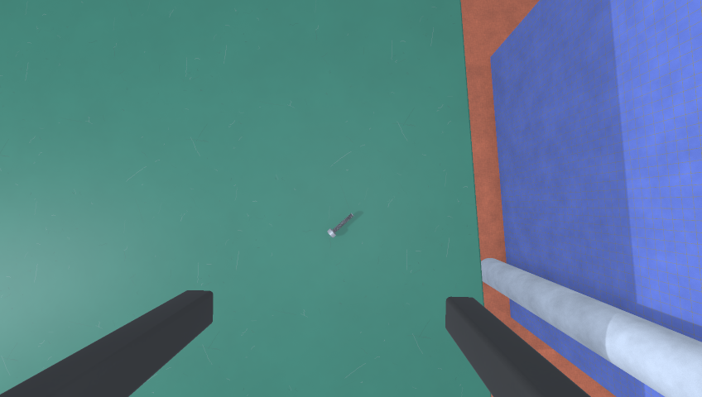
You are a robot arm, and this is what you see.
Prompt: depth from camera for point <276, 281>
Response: 41.5 centimetres.

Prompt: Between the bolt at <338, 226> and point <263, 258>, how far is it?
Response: roughly 10.6 centimetres

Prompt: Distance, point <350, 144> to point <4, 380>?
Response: Just about 54.7 centimetres.

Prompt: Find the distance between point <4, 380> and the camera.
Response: Roughly 42.5 centimetres from the viewpoint.

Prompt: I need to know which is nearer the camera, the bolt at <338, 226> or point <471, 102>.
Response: It looks like the bolt at <338, 226> is nearer.

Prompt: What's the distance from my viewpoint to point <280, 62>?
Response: 42.1 centimetres, roughly.

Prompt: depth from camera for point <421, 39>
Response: 41.5 centimetres.

